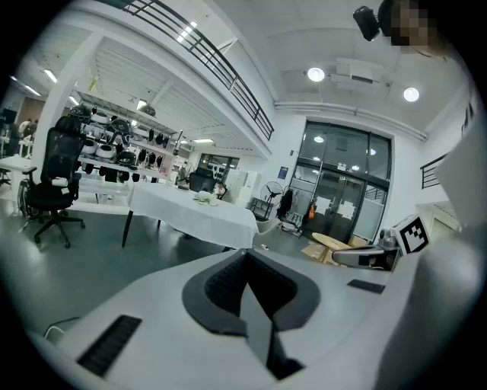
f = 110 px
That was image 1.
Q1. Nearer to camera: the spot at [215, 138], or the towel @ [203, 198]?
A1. the towel @ [203, 198]

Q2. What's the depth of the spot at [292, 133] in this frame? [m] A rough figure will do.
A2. ~4.0 m

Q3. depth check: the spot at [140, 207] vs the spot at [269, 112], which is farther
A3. the spot at [269, 112]

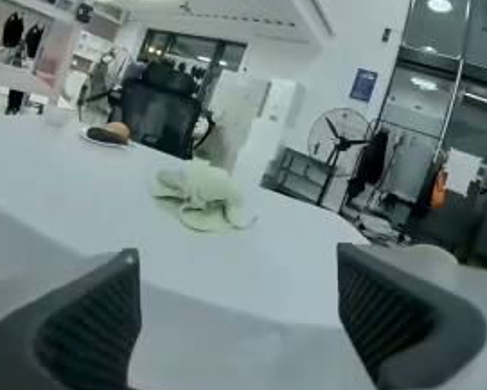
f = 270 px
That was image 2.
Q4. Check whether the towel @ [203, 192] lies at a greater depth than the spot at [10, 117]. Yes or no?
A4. no

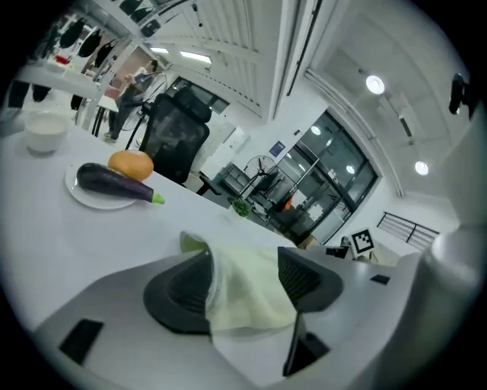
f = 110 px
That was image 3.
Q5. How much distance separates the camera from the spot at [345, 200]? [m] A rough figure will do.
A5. ~3.4 m

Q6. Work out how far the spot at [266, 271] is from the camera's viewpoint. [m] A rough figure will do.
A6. ~0.3 m

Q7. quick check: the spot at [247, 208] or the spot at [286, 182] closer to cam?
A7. the spot at [247, 208]

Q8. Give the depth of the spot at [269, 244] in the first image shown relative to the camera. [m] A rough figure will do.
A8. ~2.3 m

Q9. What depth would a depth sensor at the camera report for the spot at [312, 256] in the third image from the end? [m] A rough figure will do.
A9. ~2.2 m

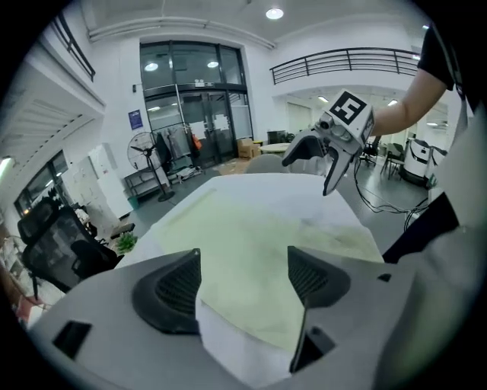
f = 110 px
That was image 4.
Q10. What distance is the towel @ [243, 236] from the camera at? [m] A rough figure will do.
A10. ~0.3 m

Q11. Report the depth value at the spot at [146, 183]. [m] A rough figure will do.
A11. ~2.3 m

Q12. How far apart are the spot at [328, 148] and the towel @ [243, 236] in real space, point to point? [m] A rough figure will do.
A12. ~0.3 m

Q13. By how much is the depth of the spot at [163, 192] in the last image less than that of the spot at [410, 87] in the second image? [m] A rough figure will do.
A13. 1.0 m

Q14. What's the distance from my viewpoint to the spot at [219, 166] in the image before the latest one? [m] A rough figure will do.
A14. ~3.0 m

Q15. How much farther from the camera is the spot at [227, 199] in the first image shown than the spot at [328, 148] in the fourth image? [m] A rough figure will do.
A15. 4.4 m

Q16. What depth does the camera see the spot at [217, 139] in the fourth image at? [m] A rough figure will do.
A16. ~3.6 m

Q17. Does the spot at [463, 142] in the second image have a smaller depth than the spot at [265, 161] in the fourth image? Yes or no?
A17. no

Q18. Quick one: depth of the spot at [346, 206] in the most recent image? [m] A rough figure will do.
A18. ~0.3 m

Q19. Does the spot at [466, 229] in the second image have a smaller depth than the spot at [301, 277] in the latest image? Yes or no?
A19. no

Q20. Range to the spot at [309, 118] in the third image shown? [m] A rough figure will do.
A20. ~3.0 m

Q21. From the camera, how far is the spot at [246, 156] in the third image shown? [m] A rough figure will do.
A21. ~3.3 m

